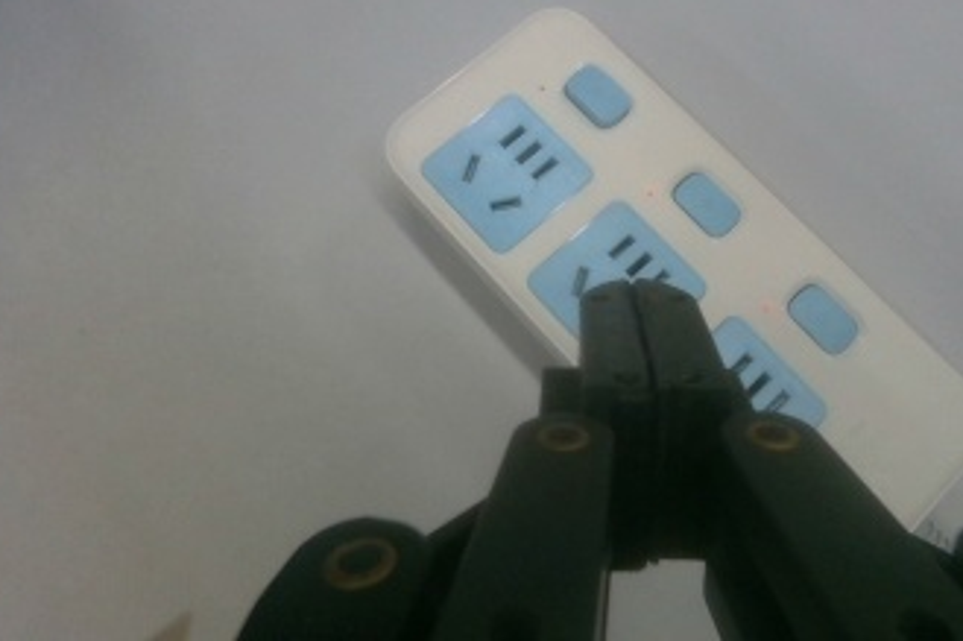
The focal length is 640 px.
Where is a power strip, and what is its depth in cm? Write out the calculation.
Location: (557, 165)
Edges: (458, 73), (918, 519)
Size in pixels = √((918 − 458)² + (519 − 73)²) = 641 px
Real size ≈ 16.5 cm
Depth = focal length × real size / size in pixels = 640 × 16.5 / 641 = 16.5 cm
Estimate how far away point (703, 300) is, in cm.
16.3
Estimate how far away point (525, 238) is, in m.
0.165
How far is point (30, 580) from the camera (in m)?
0.167
